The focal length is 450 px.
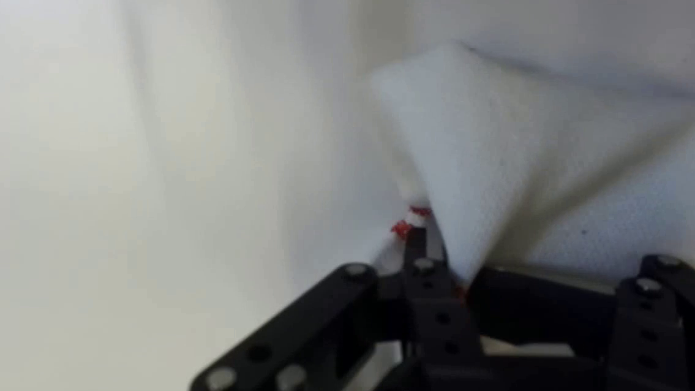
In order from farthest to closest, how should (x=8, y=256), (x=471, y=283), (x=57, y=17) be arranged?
(x=8, y=256)
(x=57, y=17)
(x=471, y=283)

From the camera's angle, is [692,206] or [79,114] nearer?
[692,206]

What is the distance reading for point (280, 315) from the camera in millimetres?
106

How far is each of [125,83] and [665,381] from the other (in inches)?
7.33

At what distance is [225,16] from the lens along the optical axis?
0.162 metres

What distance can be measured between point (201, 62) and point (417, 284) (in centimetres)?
11.5

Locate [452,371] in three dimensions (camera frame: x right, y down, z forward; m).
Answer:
(0.019, 0.032, 0.081)

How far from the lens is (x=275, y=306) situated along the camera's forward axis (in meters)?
0.198

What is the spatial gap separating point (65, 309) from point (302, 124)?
138 mm

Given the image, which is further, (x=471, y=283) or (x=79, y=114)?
(x=79, y=114)

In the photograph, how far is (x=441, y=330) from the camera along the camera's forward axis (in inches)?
3.71

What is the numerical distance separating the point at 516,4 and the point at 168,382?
0.711 ft

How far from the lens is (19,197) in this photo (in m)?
0.189

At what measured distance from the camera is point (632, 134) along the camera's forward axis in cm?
14.0

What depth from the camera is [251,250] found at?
0.191 meters

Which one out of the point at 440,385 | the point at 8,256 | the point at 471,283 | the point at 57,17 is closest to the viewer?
the point at 440,385

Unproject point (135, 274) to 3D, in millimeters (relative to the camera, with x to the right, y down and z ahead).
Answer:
(-92, 34, 197)

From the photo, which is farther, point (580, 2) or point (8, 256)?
point (8, 256)

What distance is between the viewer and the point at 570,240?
0.464 ft

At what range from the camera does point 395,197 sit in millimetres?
181

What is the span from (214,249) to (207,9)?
0.311 ft

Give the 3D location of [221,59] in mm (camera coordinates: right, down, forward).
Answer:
(-47, -50, 167)

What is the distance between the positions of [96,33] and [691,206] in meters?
0.210
